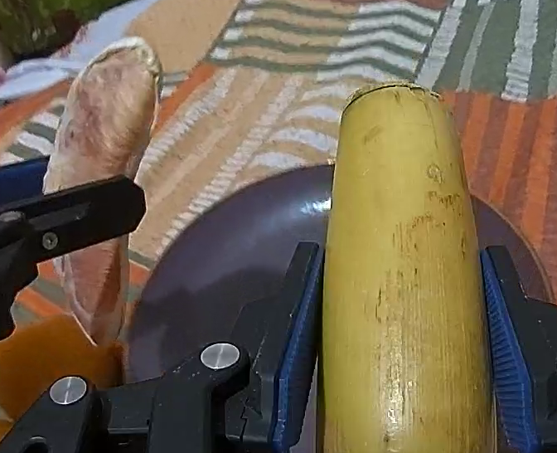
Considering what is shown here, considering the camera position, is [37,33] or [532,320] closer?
[532,320]

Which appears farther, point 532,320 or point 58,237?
point 58,237

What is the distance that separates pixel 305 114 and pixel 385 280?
0.261 meters

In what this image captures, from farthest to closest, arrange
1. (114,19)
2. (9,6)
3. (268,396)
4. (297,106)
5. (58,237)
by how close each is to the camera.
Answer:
(9,6)
(114,19)
(297,106)
(58,237)
(268,396)

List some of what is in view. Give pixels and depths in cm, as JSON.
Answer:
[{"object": "pomelo segment", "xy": [105, 116], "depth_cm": 15.8}, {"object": "purple plate", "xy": [210, 281], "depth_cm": 26.2}]

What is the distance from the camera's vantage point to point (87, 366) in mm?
226

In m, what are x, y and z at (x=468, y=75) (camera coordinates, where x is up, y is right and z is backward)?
(0.104, 0.130, -0.326)

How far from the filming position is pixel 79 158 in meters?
0.167

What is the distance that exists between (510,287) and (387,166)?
39 millimetres

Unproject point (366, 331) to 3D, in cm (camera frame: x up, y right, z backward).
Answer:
(-1.9, 1.5, -9.2)

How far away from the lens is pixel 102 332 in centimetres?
17.2

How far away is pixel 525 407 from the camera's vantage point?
68mm

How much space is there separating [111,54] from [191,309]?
0.453 feet

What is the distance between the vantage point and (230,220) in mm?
277

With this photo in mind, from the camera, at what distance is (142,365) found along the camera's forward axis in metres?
0.236

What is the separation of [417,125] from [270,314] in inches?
2.32

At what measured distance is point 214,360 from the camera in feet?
0.271

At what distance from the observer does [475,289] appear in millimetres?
97
